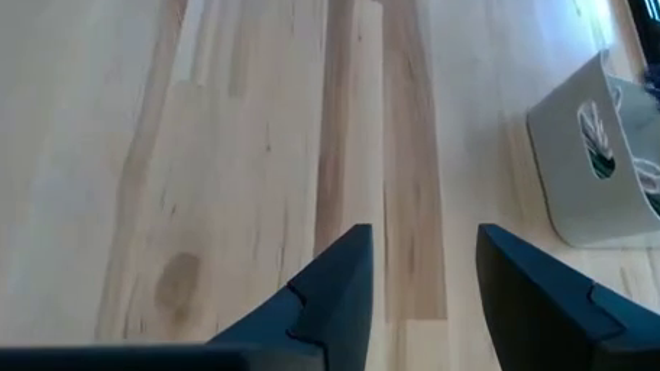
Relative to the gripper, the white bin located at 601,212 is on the right.
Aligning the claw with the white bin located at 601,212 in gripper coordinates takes 139 millimeters right and 91 millimeters down.
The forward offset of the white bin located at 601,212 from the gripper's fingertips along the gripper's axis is 197 millimeters.
